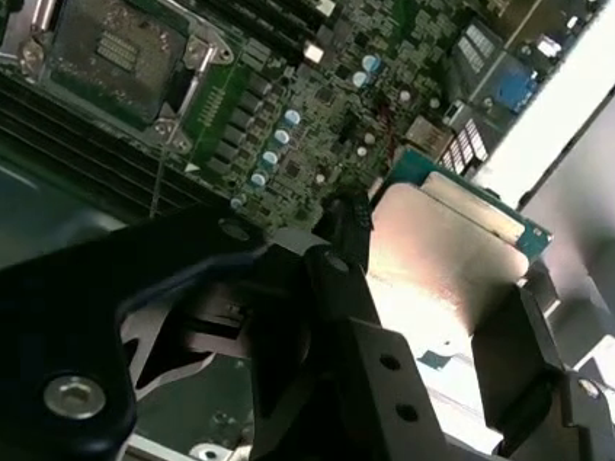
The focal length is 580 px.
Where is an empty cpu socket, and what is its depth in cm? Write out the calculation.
Position in the image: (109, 48)
Opposite edges: (87, 102), (135, 7)
Apparent size = sqrt((135 - 87)^2 + (102 - 7)^2) = 106 px
True size: about 5.7 cm
Distance = focal length * true size / apparent size = 580 * 5.7 / 106 = 31.2 cm
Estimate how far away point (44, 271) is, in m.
0.081
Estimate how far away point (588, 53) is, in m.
0.153
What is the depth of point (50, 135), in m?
0.315
